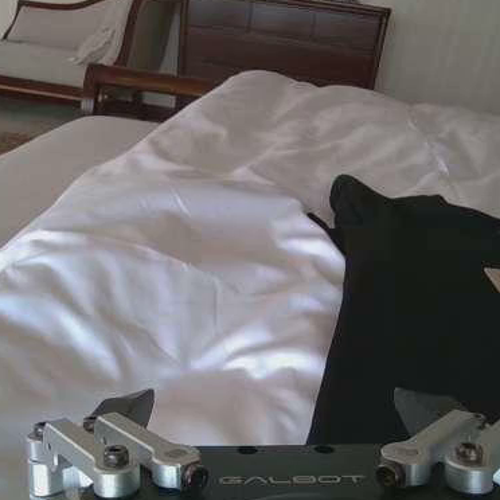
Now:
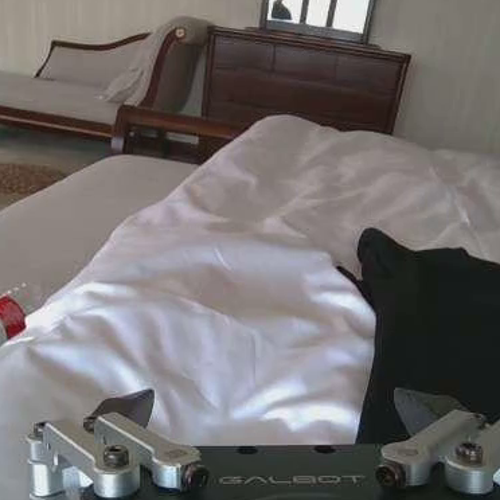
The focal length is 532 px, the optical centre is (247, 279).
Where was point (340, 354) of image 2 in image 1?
[307, 300]
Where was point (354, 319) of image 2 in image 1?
[323, 265]
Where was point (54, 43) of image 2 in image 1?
[20, 3]
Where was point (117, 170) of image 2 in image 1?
[84, 129]
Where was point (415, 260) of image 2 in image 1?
[391, 207]
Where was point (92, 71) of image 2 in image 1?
[61, 33]
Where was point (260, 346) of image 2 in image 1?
[221, 293]
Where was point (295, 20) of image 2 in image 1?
out of view
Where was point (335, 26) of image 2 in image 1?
out of view
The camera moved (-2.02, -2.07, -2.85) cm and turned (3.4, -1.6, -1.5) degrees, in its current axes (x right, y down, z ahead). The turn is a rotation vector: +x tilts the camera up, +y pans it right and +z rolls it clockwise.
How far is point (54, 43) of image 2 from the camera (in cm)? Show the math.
In image 1: (20, 3)
Lens distortion: small
Without the rotation = (20, 3) rotated by (-3.4, 1.6, 1.5) degrees = (50, 39)
Shift in x = 50 - 54 = -4 px, too small to triangulate
Estimated depth ≈ 356.1 cm
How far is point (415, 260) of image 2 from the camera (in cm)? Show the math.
In image 1: (391, 207)
Lens distortion: small
Without the rotation = (391, 207) rotated by (-3.4, 1.6, 1.5) degrees = (408, 242)
Shift in y = 242 - 260 = -18 px
Pixels from centre = 242 - 279 = -37 px
Depth = (focal length · move down - pixels from centre · move ahead) / shift = (532 · (-2.07) - (-37) · (-2.85)) / (-18) = (-1101.24 - 105.45) / (-18) = -1206.69 / (-18) = 67.0 cm
